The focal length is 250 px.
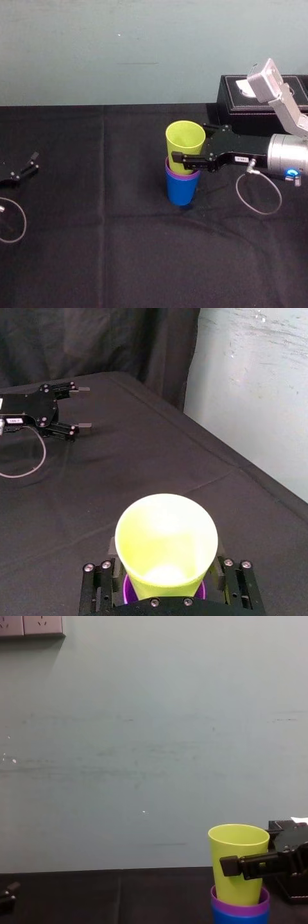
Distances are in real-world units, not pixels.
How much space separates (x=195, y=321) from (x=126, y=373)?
259mm

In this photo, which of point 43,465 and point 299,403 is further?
point 299,403

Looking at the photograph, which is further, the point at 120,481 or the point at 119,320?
the point at 119,320

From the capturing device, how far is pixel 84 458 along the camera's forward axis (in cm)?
47.3

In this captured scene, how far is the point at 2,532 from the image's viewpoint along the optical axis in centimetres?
33.8

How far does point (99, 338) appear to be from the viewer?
751 mm

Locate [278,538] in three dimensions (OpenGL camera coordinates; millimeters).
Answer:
(169, -104, -345)

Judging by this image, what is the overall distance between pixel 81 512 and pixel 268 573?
0.26 meters

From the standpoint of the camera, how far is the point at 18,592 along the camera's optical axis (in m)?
0.28

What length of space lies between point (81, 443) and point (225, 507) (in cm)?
30.4

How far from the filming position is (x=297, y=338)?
0.60 meters

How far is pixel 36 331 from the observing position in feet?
2.26

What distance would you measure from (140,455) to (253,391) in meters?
0.46

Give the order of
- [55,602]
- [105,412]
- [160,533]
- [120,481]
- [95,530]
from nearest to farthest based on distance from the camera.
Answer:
[160,533] < [55,602] < [95,530] < [120,481] < [105,412]

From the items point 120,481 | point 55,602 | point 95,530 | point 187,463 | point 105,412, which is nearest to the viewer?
point 55,602

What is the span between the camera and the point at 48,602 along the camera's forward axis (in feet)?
0.88

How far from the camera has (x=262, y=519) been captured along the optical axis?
0.37 meters

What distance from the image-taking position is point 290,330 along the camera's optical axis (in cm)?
60.6

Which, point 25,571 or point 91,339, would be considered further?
point 91,339

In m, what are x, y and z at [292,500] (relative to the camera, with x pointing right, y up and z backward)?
(0.218, -0.060, -0.401)

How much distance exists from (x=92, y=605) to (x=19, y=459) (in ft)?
1.33

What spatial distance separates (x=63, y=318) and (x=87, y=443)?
1.362 feet

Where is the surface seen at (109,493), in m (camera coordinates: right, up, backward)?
(-0.070, -0.050, -0.403)
